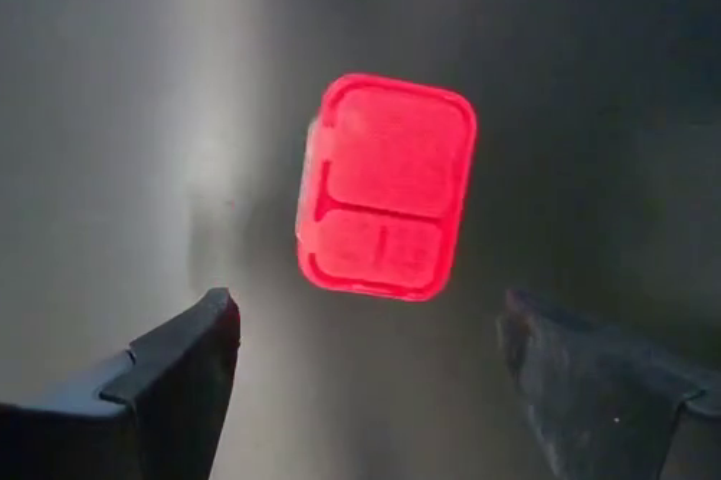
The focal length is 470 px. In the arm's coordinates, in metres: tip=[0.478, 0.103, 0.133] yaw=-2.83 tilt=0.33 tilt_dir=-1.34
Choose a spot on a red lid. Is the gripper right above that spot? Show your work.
Red lid: at (387, 184)
Spot straight below the gripper: (357, 295)
Error right in the image: about 0.008 m
Error up in the image: about 0.032 m
Image right, in the arm's axes = (cos(yaw), sin(yaw)) = (cos(-2.83), sin(-2.83)) = (-0.952, -0.307)
Image up, in the arm's axes = (-sin(yaw), cos(yaw)) = (0.307, -0.952)
Move = error right * image right + error up * image up = 0.008 * (-0.952, -0.307) + 0.032 * (0.307, -0.952) = (0.002, -0.033) m
New position = tip + move = (0.478, 0.103) + (0.002, -0.033) = (0.480, 0.070) m
Length of the move = sqrt(0.002^2 + (-0.033)^2) = 0.033 m
Lined up (within 0.02 m)? 0.033 >= 0.02, so no
